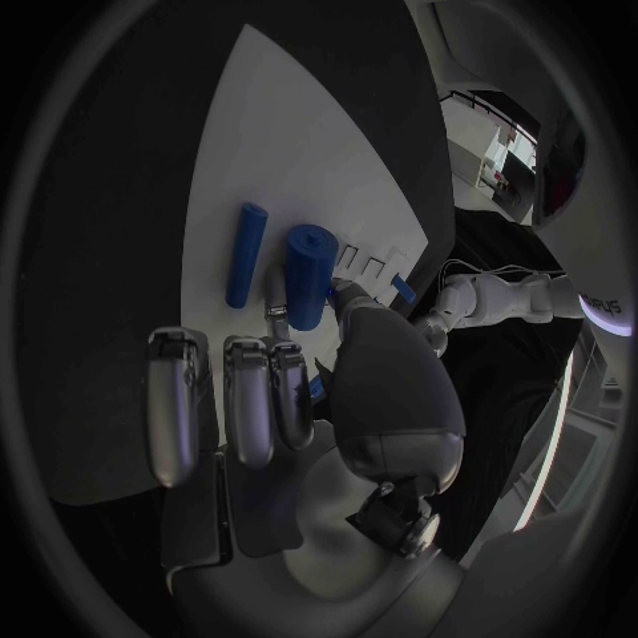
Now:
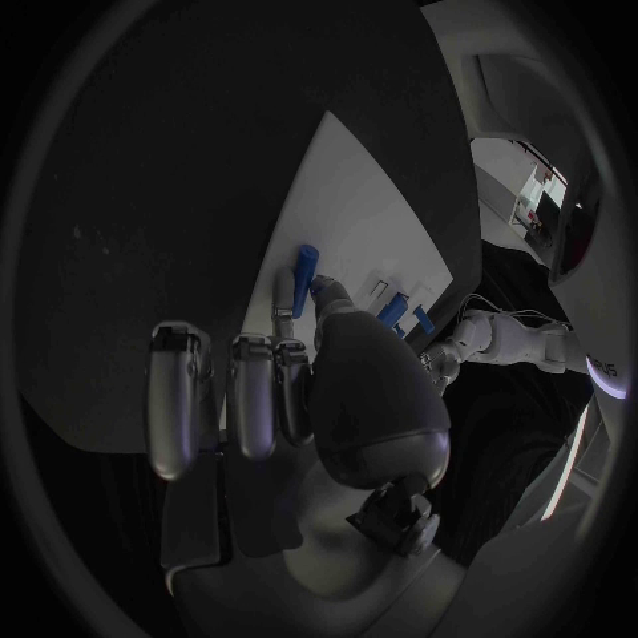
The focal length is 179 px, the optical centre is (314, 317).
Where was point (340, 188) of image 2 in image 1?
[279, 127]
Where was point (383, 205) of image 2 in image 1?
[340, 149]
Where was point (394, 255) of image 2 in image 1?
[361, 215]
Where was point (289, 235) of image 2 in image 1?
[218, 201]
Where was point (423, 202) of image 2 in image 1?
[389, 148]
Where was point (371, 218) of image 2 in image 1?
[326, 167]
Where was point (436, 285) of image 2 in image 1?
[412, 250]
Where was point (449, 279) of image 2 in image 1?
[425, 243]
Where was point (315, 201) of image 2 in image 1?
[247, 149]
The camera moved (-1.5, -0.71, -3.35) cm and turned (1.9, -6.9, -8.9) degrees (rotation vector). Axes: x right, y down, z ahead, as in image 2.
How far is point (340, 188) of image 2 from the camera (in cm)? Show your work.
In image 1: (279, 127)
Lens distortion: too large to triangulate
Depth by eye ≈ 11.0 cm
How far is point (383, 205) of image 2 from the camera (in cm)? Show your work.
In image 1: (340, 149)
Lens distortion: too large to triangulate
Depth by eye ≈ 13.2 cm
